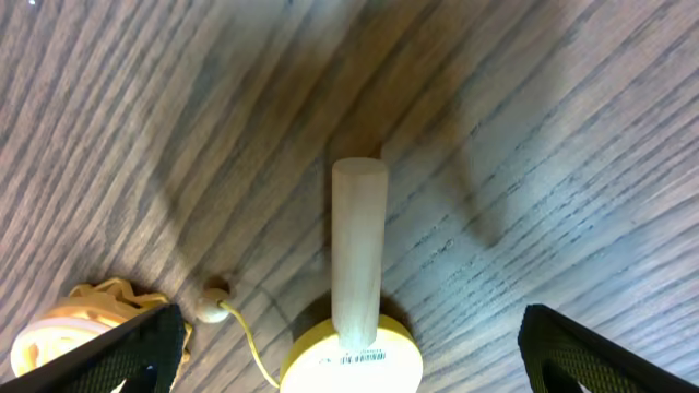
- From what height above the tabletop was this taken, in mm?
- 97 millimetres
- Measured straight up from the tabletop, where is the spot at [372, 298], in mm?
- 15 millimetres
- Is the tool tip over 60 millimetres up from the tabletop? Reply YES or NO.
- NO
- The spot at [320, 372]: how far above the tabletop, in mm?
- 19 millimetres
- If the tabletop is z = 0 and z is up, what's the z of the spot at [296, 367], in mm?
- 20 millimetres
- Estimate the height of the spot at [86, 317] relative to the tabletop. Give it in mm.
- 18 millimetres
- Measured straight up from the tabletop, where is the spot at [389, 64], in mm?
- 0 millimetres
